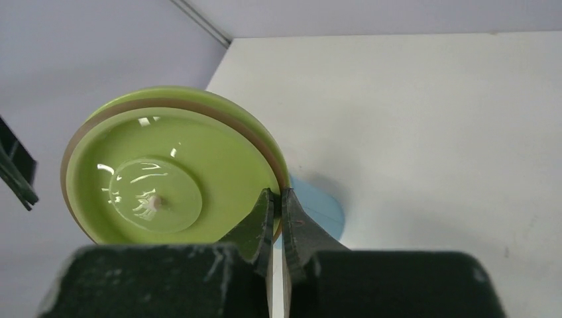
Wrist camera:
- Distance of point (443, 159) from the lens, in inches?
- 15 in.
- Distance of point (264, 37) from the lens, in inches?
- 31 in.
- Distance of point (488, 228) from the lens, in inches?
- 13 in.
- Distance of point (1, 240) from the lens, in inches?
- 28 in.
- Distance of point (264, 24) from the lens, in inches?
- 28 in.
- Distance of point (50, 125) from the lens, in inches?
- 27 in.
